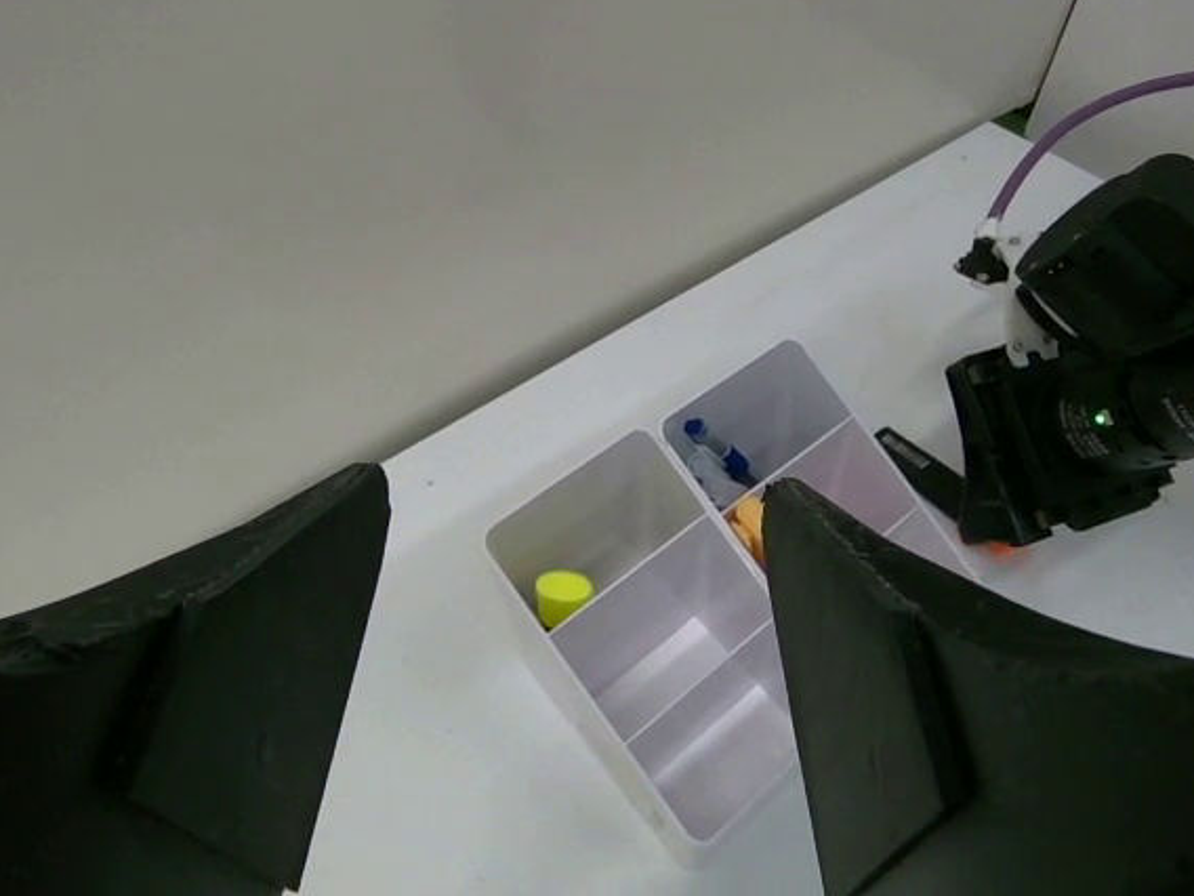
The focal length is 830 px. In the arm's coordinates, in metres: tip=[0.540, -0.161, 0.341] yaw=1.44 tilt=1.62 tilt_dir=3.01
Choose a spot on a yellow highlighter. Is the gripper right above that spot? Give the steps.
Yellow highlighter: pixel (564, 592)
Going straight down, the gripper lands at: (613, 891)
Gap right in the picture ≈ -0.019 m
Gap up in the picture ≈ 0.094 m
Picture right, in the arm's axes = (cos(yaw), sin(yaw)) = (cos(1.44), sin(1.44)) = (0.130, 0.991)
Picture up, in the arm's axes = (-sin(yaw), cos(yaw)) = (-0.991, 0.130)
Move = gap right * picture right + gap up * picture up = -0.019 * (0.130, 0.991) + 0.094 * (-0.991, 0.130) = (-0.096, -0.007) m
Goal = tip + move = (0.540, -0.161) + (-0.096, -0.007) = (0.444, -0.168) m
Distance to move = sqrt((-0.096)^2 + (-0.007)^2) = 0.096 m
Lined up (within 0.02 m)? 0.096 >= 0.02, so no
